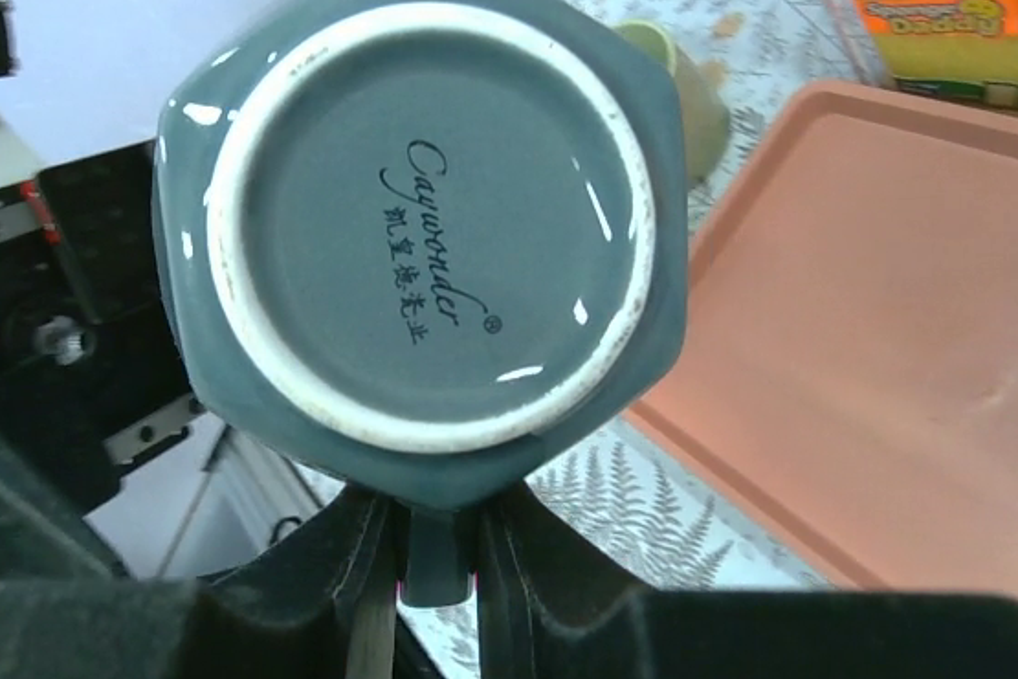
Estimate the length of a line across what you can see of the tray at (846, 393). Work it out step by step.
Real size ≈ 26.5 cm
Edges: (829, 83), (829, 577)
Size in pixels = 577 − 83 = 494 px
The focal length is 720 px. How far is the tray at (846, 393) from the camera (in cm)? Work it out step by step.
Distance from the camera = focal length × real size / size in pixels = 720 × 26.5 / 494 = 38.6 cm
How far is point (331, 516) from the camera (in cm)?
10.2
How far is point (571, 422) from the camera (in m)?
0.078
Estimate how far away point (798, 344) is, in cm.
40.1
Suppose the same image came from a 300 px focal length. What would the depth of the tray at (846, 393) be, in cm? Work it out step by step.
Distance from the camera = focal length × real size / size in pixels = 300 × 26.5 / 494 = 16.1 cm
